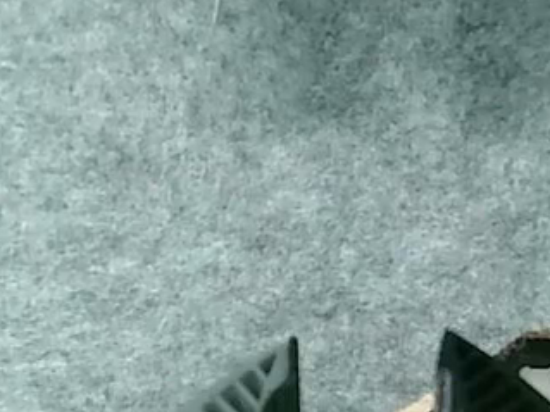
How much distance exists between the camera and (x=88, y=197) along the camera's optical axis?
159 millimetres

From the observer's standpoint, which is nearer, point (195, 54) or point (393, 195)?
point (195, 54)

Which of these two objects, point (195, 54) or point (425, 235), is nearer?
point (195, 54)

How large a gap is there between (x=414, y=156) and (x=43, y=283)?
8.2 cm

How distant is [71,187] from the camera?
0.518ft

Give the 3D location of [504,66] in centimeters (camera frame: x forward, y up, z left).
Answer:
(15.4, 2.8, -4.6)

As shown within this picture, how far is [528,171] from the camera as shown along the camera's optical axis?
0.546 ft

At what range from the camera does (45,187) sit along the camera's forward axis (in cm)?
15.7

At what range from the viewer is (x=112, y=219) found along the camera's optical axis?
0.533 ft

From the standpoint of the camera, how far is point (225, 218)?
165 millimetres

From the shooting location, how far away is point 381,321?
0.604 ft

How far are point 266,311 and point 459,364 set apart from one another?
72mm

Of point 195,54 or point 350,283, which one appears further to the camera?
point 350,283

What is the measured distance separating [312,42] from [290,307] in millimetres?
63

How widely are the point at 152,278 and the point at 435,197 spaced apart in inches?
2.51

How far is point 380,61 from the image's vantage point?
0.494 feet

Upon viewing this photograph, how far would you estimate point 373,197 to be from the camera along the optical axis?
0.545ft

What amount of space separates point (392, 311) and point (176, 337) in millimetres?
50

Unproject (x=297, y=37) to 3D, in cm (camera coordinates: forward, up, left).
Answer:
(14.7, 3.1, -0.4)

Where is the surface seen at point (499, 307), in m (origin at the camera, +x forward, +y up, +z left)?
(0.184, -0.025, -0.054)

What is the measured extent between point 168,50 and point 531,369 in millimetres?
126
